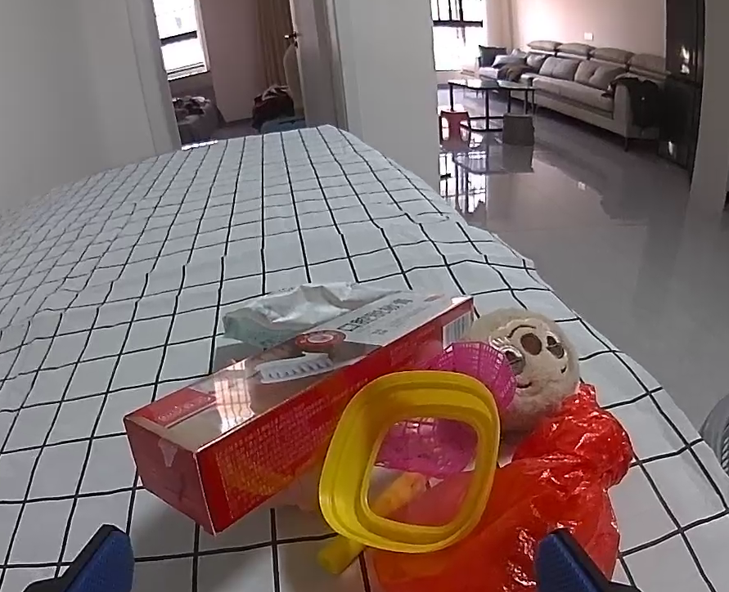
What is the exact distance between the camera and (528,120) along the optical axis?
12.735ft

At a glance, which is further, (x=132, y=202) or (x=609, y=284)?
(x=609, y=284)

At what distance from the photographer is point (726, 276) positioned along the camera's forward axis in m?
1.948

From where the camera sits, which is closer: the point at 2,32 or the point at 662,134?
the point at 2,32

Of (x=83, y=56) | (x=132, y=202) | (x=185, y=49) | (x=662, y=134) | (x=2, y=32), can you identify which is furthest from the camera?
(x=185, y=49)

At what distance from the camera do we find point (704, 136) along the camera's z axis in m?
2.728

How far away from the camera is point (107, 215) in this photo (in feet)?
2.190

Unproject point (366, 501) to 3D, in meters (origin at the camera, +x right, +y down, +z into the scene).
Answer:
(0.001, 0.082, 0.189)

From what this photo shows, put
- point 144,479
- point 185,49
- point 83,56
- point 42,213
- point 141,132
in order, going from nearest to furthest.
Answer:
point 144,479
point 42,213
point 83,56
point 141,132
point 185,49

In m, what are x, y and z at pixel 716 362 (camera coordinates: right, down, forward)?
(1.217, 0.165, 1.416)

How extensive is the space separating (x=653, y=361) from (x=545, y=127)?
3706 millimetres

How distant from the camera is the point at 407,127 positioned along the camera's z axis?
2223 mm

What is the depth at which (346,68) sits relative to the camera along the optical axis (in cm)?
202.4

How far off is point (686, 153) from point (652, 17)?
142.7 centimetres

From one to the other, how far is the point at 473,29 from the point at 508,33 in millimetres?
489

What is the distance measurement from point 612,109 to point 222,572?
465.2 centimetres

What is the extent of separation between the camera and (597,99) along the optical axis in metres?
3.979

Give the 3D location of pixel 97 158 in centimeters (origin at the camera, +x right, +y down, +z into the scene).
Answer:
(-106.8, -61.2, 181.0)

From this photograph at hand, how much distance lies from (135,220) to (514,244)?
186.6 centimetres

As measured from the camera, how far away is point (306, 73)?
267.5 cm

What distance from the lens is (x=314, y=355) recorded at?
22.1 centimetres

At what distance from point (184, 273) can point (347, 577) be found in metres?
0.347
